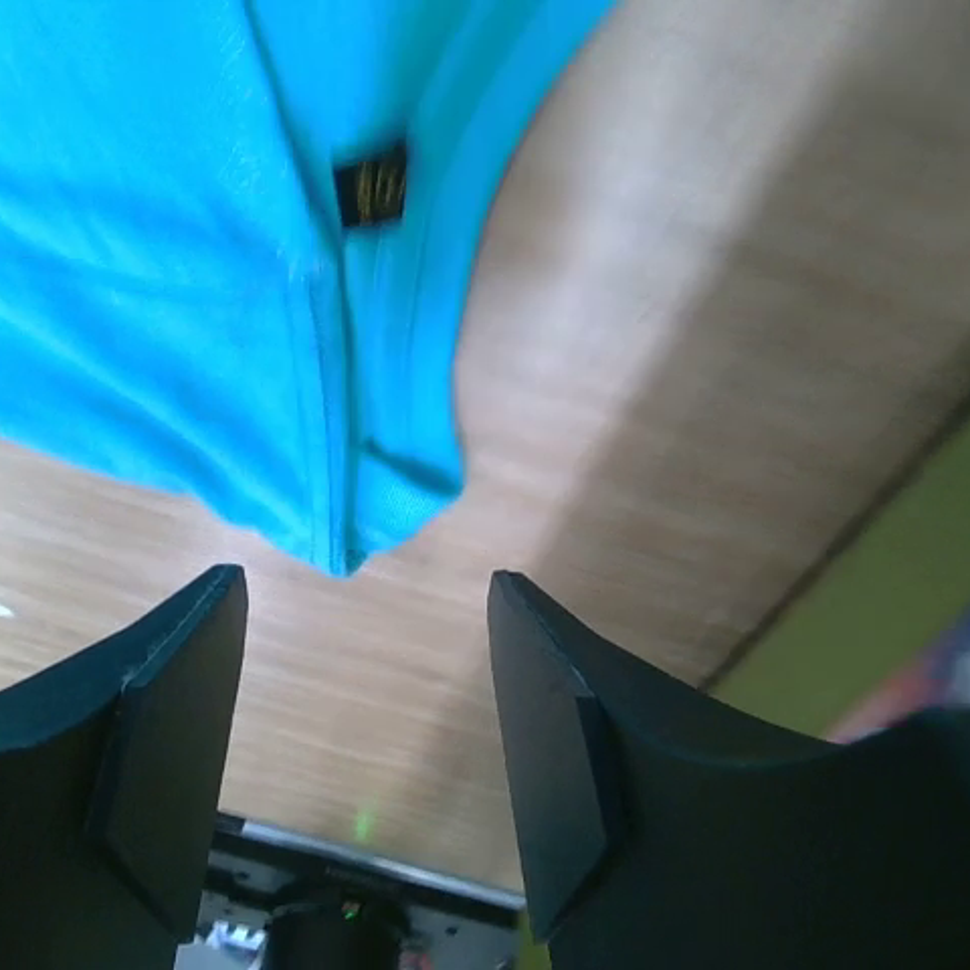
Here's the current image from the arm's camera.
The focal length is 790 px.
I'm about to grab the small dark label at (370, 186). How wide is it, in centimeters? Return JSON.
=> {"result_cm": 1.4}
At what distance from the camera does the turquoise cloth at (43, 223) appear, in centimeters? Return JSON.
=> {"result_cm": 18.4}
